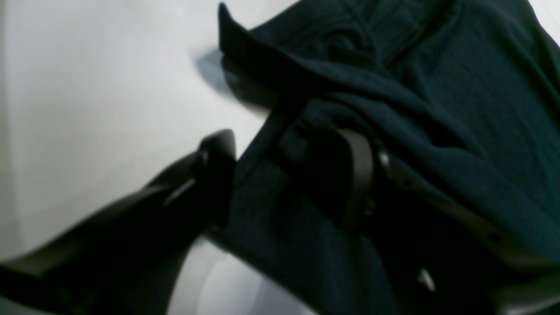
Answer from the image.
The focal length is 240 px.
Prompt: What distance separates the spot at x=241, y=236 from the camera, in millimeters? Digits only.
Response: 102

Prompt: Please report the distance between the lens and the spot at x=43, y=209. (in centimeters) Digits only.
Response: 9.5

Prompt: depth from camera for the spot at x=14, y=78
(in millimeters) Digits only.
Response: 98

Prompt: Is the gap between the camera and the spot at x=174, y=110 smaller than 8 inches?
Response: yes

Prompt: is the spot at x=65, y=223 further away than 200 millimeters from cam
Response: no

